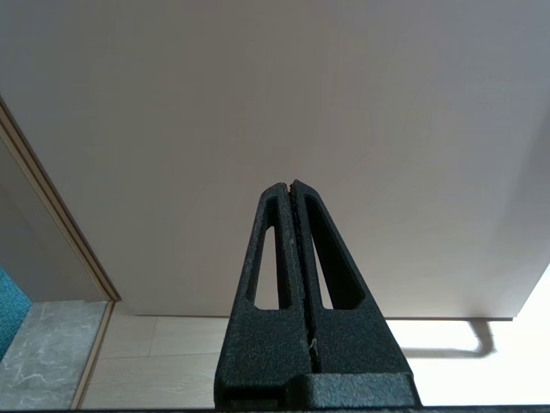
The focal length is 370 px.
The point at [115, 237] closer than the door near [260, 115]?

no

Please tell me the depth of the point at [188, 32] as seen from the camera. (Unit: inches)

I'd estimate 19.4 inches.

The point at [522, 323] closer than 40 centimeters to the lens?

no

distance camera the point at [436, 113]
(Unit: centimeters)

Depth: 55.3 centimeters.

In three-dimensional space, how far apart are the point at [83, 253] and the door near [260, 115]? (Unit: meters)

Around 0.553 meters.

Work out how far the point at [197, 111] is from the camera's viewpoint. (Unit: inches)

Approximately 22.3 inches.

